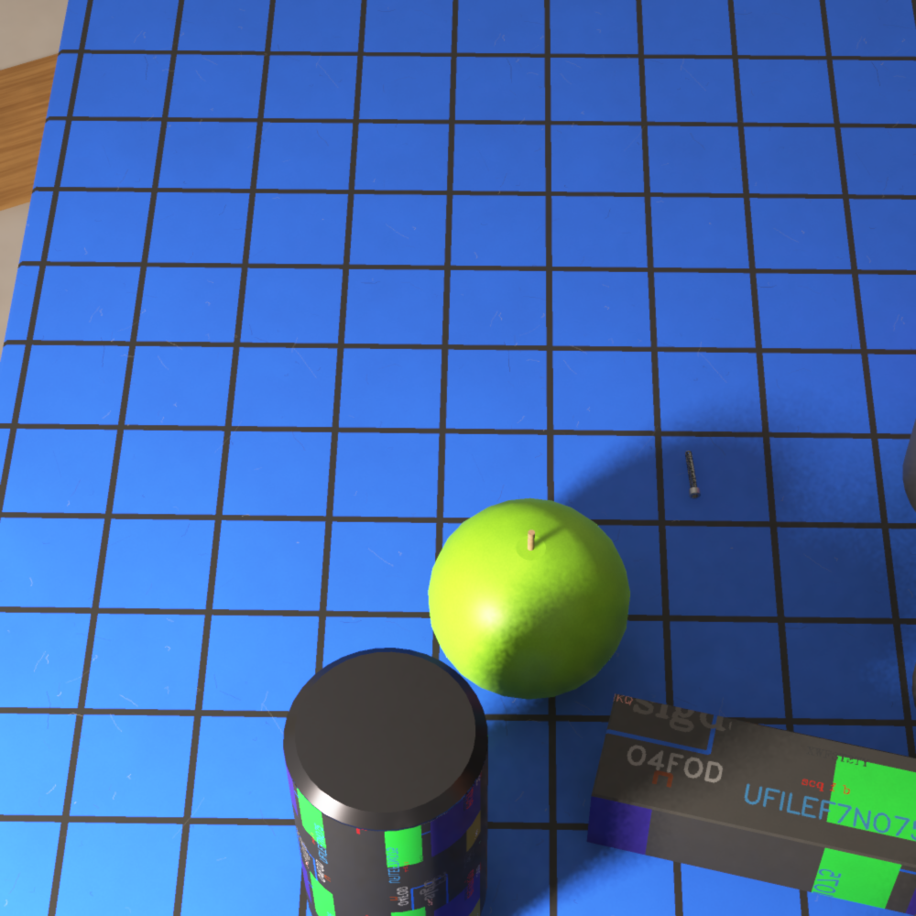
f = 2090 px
In camera coordinates, the spot at (612, 776) has a depth of 0.750 metres.
Measured from the camera, the can near (389, 787) is 0.657 metres away.
The camera sees the bolt near (692, 476) at a depth of 0.870 metres.
